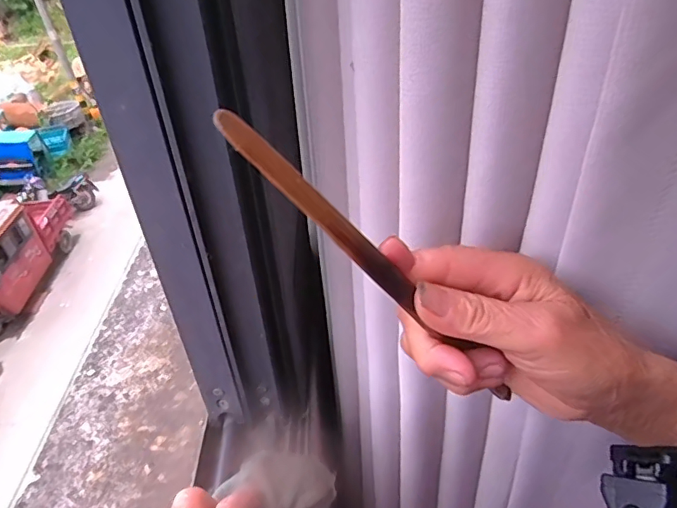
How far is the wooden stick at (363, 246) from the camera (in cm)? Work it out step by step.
Edge pixels: (214, 111), (468, 350)
Real size ≈ 14.5 cm
Size in the image = √((468 − 214)² + (350 − 111)²) = 349 px
Focal length ≈ 490 px
Distance from the camera = focal length × real size ÷ size in the image = 490 × 14.5 ÷ 349 = 20.4 cm
